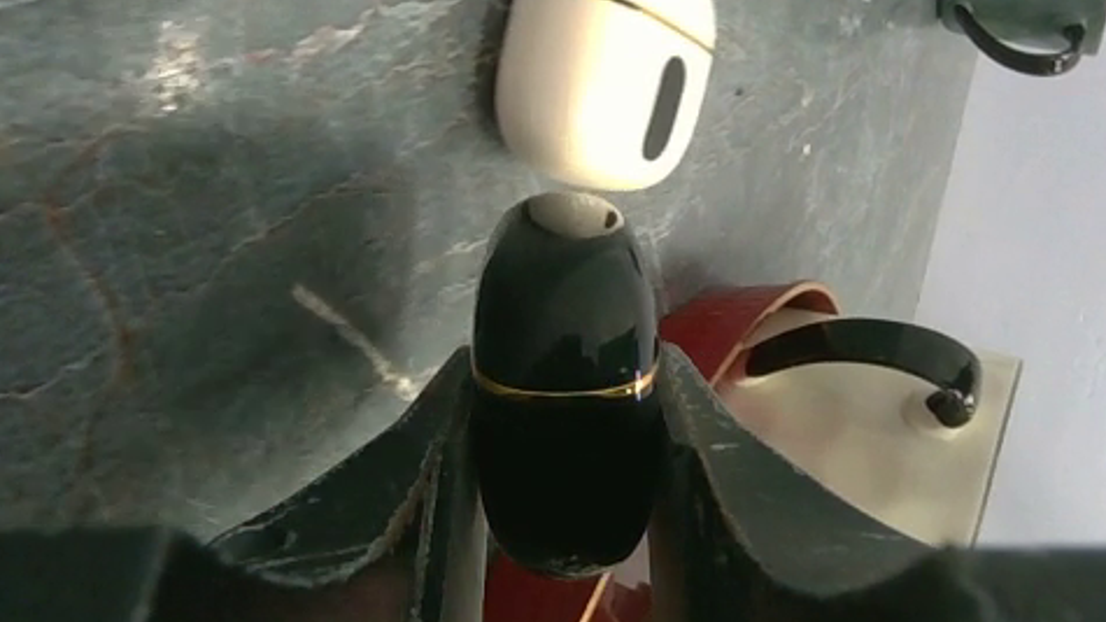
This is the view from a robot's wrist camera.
> Please check if the small black earbud at (564, 413)'s width goes beyond 1 cm.
(A) Yes
(B) No
(A)
> Can u tell how long the small black earbud at (564, 413) is
(A) 5.2 cm
(B) 8.9 cm
(C) 15.2 cm
(A)
> Looking at this photo, what's the depth of the small black earbud at (564, 413)?
(A) 11.1 cm
(B) 7.0 cm
(A)
